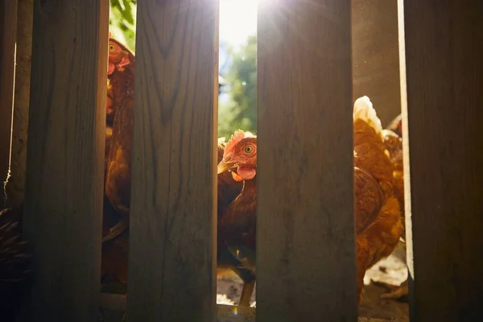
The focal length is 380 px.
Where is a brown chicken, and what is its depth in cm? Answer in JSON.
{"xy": [118, 161], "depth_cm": 55.0}
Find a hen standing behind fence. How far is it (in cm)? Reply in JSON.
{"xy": [366, 193], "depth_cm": 51.0}
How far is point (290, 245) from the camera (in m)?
0.326
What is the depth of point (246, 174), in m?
0.543
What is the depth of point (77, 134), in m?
0.368
